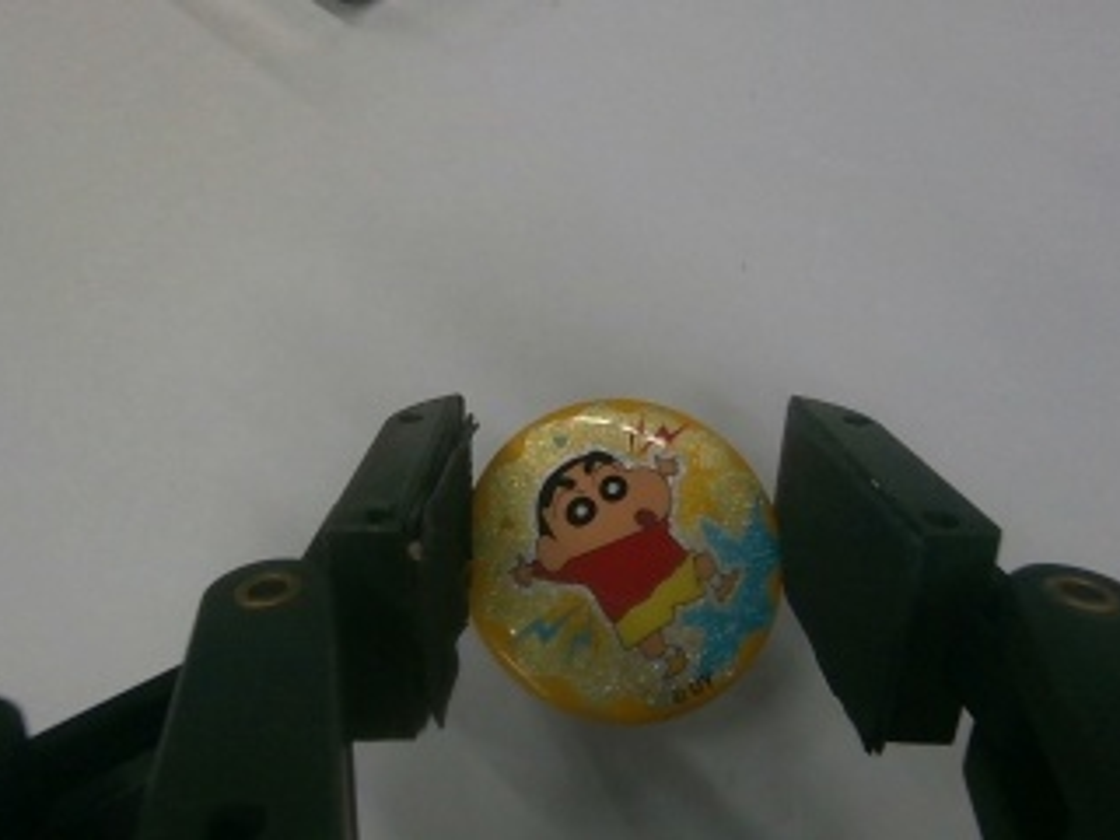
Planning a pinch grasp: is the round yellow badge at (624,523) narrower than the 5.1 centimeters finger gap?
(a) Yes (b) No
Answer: a
